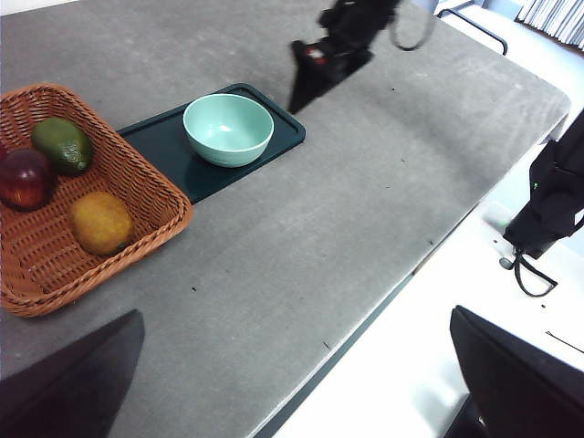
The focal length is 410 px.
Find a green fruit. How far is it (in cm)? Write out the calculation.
Position in the image: (62, 146)
Endpoints: (43, 121), (86, 169)
Size in the image = √((86 − 43)² + (169 − 121)²) = 64 px
Actual size ≈ 7.3 cm
Depth = focal length × actual size / size in the image = 410 × 7.3 / 64 = 46.8 cm
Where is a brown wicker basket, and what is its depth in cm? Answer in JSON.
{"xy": [156, 188], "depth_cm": 46.6}
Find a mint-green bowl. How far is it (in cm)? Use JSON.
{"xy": [228, 129], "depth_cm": 61.9}
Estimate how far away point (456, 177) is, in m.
0.665
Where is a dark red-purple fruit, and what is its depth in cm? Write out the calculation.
Position in the image: (26, 178)
Endpoints: (28, 148), (28, 211)
Size in the image = 211 − 148 = 63 px
Actual size ≈ 6.9 cm
Depth = focal length × actual size / size in the image = 410 × 6.9 / 63 = 44.9 cm
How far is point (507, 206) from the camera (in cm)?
63.8
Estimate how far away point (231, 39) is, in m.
0.795
